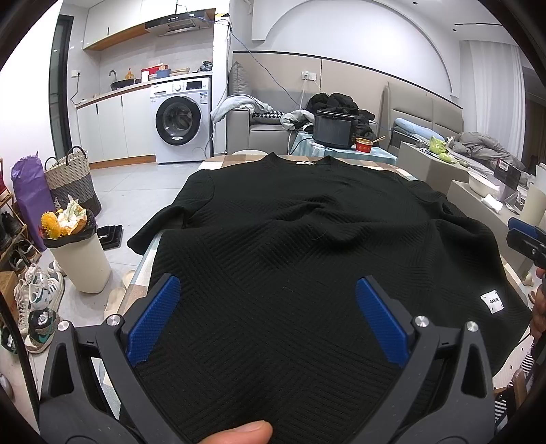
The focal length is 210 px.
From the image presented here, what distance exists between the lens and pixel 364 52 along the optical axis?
7.469ft

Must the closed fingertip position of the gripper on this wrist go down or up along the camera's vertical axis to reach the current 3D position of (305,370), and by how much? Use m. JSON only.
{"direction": "down", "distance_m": 0.110}

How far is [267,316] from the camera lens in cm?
21.5

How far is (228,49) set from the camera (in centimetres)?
176.7

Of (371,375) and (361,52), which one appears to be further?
(361,52)

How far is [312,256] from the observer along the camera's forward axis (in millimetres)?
303

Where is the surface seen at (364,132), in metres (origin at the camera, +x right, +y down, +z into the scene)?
(0.932, -0.805, 1.728)

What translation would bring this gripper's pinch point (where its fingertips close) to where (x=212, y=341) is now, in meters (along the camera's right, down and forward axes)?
(-0.054, 0.091, 0.054)

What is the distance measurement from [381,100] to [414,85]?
86.5cm

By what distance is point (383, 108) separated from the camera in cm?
276.5

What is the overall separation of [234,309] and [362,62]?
3.65m

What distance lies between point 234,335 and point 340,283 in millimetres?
148

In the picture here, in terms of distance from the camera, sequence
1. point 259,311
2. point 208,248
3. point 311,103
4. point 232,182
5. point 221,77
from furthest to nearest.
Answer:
point 311,103 → point 221,77 → point 232,182 → point 208,248 → point 259,311

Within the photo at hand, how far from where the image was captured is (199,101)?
80.27 inches

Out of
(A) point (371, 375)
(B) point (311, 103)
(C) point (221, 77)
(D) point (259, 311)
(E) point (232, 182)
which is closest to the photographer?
(A) point (371, 375)

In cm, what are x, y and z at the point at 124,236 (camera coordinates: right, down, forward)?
(-98.5, 13.3, 122.6)

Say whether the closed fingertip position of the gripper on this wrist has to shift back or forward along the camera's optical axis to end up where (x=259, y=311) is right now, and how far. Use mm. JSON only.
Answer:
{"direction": "forward", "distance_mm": 90}

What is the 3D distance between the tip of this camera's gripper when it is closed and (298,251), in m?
0.18

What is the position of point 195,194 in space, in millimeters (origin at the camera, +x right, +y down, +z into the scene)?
(-147, -47, 422)

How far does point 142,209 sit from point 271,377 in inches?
68.48

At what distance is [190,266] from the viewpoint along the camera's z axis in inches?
10.23

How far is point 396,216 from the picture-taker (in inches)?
15.13

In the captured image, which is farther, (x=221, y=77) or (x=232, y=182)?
(x=221, y=77)

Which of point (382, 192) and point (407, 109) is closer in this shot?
point (382, 192)

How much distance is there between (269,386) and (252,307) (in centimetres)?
9.6

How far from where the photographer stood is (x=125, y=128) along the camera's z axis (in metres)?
2.23

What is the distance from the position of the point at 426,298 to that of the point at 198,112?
7.898ft
